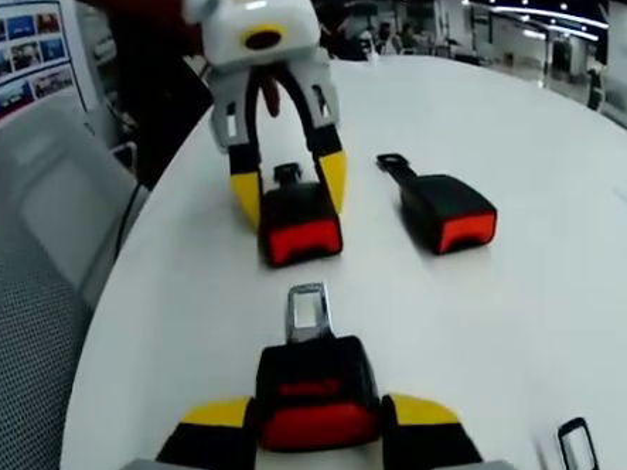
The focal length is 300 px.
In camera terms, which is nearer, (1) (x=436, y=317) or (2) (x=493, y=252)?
(1) (x=436, y=317)

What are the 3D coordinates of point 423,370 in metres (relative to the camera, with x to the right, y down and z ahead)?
(0.054, 0.064, 0.126)

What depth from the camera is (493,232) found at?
17.5 cm

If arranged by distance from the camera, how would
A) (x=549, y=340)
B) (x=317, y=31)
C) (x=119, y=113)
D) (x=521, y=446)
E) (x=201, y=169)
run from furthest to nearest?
1. (x=119, y=113)
2. (x=201, y=169)
3. (x=317, y=31)
4. (x=549, y=340)
5. (x=521, y=446)

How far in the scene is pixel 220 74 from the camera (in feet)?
0.637

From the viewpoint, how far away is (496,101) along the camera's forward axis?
1.733 feet

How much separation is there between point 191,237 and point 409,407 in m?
0.216

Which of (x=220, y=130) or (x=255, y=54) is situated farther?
(x=220, y=130)

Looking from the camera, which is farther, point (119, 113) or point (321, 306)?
point (119, 113)

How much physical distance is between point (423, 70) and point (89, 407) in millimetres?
1165

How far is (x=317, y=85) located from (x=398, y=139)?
0.180 metres

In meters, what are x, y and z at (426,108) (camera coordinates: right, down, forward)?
(0.198, -0.228, 0.468)

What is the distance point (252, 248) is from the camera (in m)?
0.218

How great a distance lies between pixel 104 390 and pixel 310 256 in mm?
162

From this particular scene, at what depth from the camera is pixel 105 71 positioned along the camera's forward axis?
1.640 metres

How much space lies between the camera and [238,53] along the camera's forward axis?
0.537ft

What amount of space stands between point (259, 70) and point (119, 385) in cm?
23.8

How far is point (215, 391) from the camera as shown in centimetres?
13.1

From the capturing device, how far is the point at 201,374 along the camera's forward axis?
0.457ft

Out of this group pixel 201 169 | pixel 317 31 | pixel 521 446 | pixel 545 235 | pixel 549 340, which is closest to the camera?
pixel 521 446

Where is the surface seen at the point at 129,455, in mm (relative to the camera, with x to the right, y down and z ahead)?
(-96, 111, 100)

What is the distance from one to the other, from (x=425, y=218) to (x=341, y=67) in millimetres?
1078

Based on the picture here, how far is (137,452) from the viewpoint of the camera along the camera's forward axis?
10.2 cm
